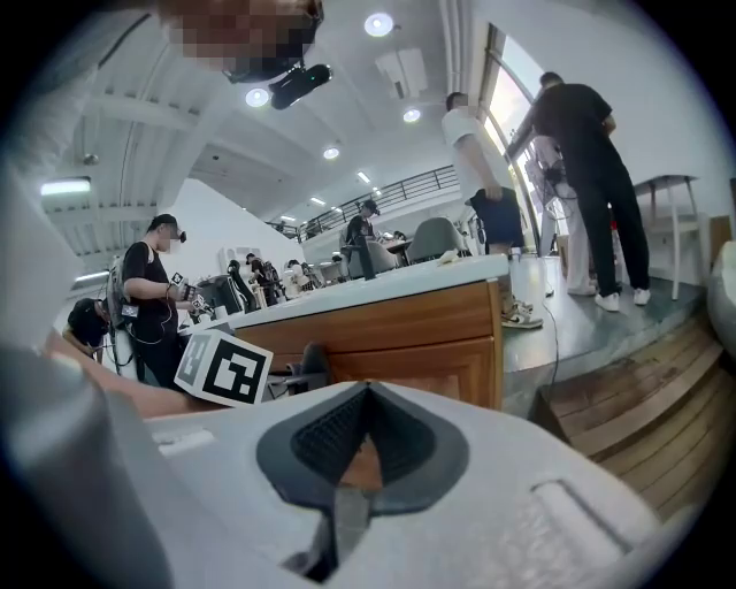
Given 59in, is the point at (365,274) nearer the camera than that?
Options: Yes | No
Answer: Yes
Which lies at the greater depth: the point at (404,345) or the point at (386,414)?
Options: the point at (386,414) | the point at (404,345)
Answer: the point at (404,345)
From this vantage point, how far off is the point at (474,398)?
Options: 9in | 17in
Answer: 9in
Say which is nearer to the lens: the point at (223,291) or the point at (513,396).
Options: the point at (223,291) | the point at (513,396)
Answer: the point at (513,396)
